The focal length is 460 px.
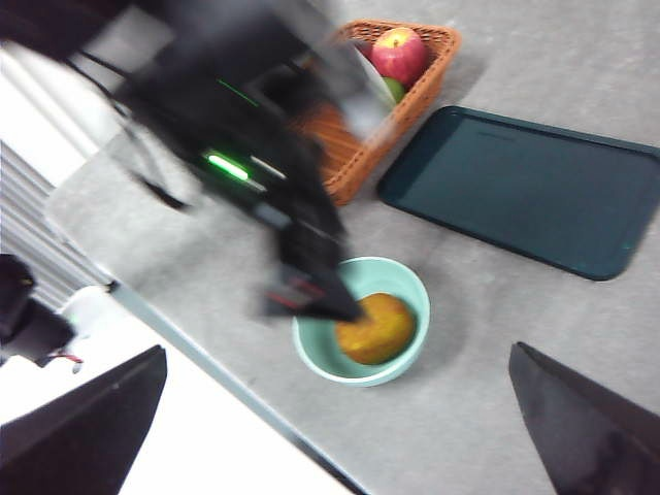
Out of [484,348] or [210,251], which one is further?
[210,251]

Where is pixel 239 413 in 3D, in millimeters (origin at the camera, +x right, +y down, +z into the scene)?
(-95, 161, 449)

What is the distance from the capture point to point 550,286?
16.61 inches

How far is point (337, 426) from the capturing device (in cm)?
41.0

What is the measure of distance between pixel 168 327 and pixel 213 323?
61 mm

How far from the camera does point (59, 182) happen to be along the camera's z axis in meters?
1.405

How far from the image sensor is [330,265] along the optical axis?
0.292 metres

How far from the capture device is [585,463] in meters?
0.091

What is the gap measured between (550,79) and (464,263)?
0.900ft

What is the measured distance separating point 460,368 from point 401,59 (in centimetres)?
37.2

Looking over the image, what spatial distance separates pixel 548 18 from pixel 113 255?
0.669 m

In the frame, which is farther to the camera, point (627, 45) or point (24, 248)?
point (24, 248)

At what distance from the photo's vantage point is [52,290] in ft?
4.994

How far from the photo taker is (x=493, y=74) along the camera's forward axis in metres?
0.603

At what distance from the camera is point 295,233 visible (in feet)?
0.912

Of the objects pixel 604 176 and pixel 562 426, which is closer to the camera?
pixel 562 426

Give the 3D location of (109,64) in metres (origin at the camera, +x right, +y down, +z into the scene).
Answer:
(-0.111, -0.089, 0.228)
